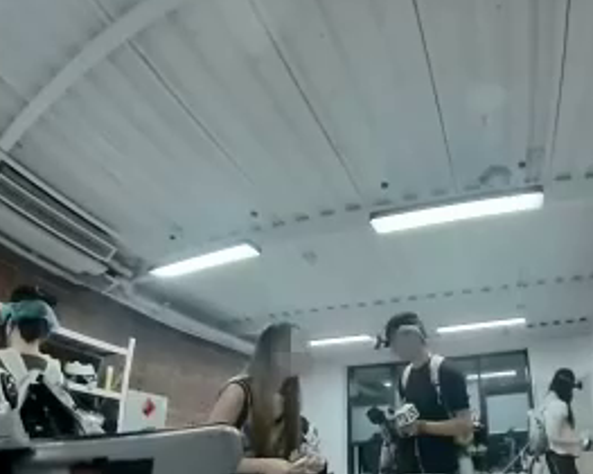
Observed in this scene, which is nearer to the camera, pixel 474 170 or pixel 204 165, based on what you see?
pixel 474 170

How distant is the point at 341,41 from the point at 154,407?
12.268ft

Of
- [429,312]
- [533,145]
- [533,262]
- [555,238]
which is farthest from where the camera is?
[429,312]

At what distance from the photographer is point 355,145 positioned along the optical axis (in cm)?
230.5

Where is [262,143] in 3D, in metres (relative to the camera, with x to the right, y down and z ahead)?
(-0.242, -0.622, 2.455)

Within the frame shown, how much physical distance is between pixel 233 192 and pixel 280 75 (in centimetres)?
115.5

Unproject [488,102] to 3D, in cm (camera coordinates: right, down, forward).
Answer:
(85.7, -70.3, 146.4)

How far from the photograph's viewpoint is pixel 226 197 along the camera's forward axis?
300.2cm

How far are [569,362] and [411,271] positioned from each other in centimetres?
310.9

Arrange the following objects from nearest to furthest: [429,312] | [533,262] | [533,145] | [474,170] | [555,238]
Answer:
[533,145] → [474,170] → [555,238] → [533,262] → [429,312]

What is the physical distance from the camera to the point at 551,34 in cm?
131.2

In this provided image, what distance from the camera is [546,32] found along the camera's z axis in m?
1.315

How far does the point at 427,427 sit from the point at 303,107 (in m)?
1.931

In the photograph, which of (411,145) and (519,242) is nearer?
(411,145)

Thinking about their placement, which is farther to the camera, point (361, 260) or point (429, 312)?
point (429, 312)

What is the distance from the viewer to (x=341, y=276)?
388.4 cm

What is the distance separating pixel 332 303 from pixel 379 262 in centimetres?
129.8

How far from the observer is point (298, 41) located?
180.4 centimetres

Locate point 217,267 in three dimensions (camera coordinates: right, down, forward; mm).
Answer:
(-876, 318, 4038)

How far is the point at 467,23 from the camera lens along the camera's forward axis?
4.771ft

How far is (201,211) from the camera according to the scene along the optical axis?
320.6cm

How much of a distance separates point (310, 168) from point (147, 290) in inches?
118.65

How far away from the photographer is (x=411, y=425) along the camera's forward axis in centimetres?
138.0
